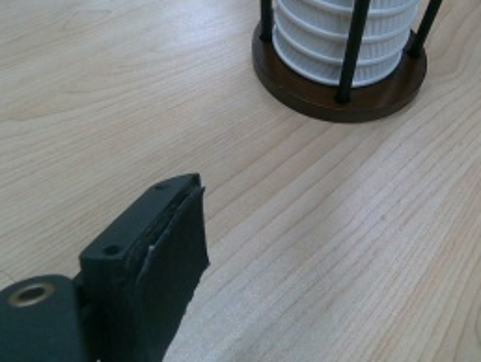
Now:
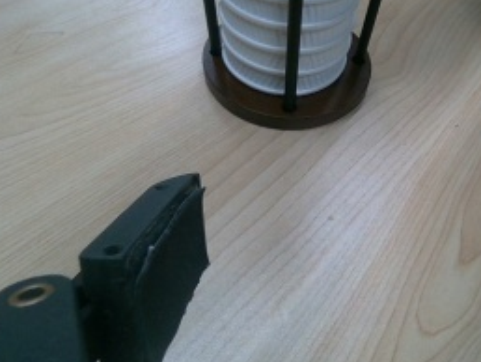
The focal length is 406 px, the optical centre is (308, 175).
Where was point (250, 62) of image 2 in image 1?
[305, 49]
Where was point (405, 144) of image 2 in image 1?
[461, 144]
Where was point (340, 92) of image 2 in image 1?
[394, 86]
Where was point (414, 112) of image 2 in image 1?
[471, 112]
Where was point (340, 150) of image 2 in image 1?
[393, 146]
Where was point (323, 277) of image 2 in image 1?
[376, 279]
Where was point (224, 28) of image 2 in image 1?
[279, 12]
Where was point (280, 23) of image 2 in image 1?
[343, 7]
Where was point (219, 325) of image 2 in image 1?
[265, 323]
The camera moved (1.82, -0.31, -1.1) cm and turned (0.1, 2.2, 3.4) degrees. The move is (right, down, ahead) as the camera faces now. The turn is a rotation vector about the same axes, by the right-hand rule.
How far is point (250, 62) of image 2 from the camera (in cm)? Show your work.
In image 1: (305, 49)
Lens distortion: small
Without the rotation = (305, 49) rotated by (-0.1, -2.2, -3.4) degrees = (282, 50)
Disparity in x = 282 - 250 = 32 px
Pixels from centre = 282 - 308 = -26 px
Depth = (focal length · move right - pixels from centre · move ahead) / disparity = (406 · 1.82 - (-26) · (-1.1)) / 32 = (738.92 - 28.6) / 32 = 710.32 / 32 = 22.2 cm
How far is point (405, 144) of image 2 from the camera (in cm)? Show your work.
In image 1: (461, 144)
Lens distortion: small
Without the rotation = (461, 144) rotated by (-0.1, -2.2, -3.4) degrees = (441, 137)
Disparity in x = 441 - 405 = 36 px
Pixels from centre = 441 - 308 = 133 px
Depth = (focal length · move right - pixels from centre · move ahead) / disparity = (406 · 1.82 - 133 · (-1.1)) / 36 = (738.92 - (-146.3)) / 36 = 885.22 / 36 = 24.6 cm
